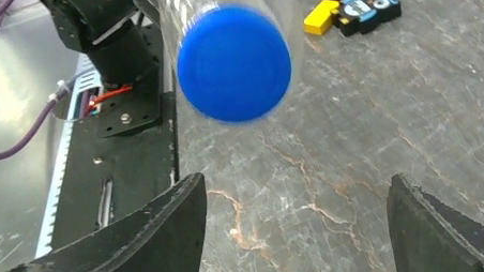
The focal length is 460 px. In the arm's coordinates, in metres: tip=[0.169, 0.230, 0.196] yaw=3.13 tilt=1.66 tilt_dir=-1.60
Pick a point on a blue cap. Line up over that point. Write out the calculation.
Blue cap: at (233, 63)
Going straight down, the gripper lands at: (296, 180)
Gap right in the picture ~ -0.006 m
Gap up in the picture ~ 0.001 m
Picture right, in the arm's axes = (cos(yaw), sin(yaw)) = (cos(3.13), sin(3.13)) = (-1.000, 0.012)
Picture up, in the arm's axes = (-sin(yaw), cos(yaw)) = (-0.012, -1.000)
Move = gap right * picture right + gap up * picture up = -0.006 * (-1.000, 0.012) + 0.001 * (-0.012, -1.000) = (0.006, -0.001) m
Goal = tip + move = (0.169, 0.230) + (0.006, -0.001) = (0.175, 0.229) m
Length of the move = sqrt(0.006**2 + (-0.001)**2) = 0.006 m
Lined up to begin with (within 0.02 m)? 0.006 < 0.02, so yes
